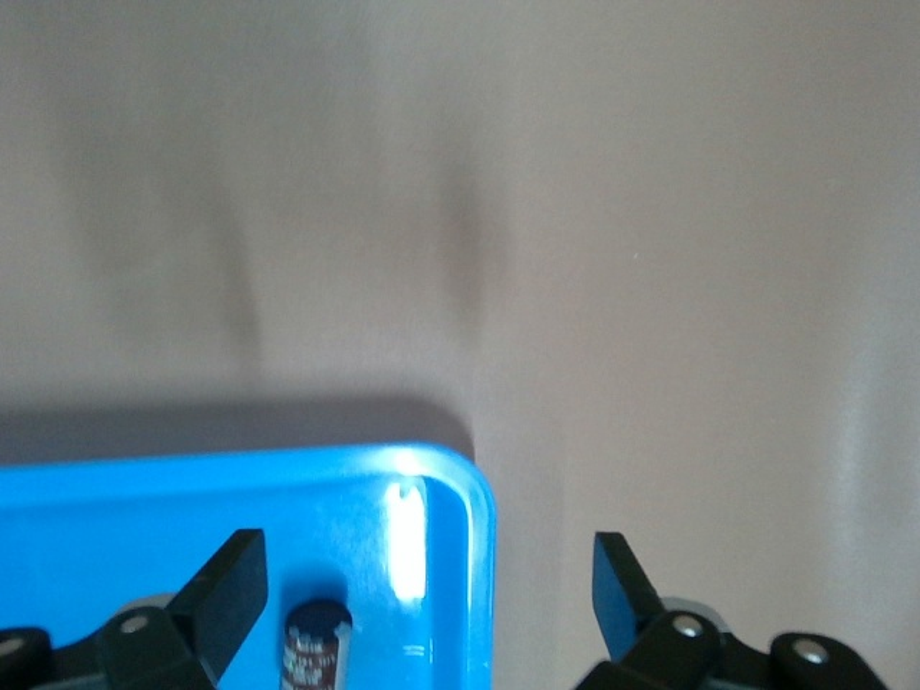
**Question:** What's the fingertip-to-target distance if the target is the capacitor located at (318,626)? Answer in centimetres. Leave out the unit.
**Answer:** 10.9

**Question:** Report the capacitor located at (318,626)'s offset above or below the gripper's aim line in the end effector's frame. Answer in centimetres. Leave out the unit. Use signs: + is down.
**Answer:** 6.3

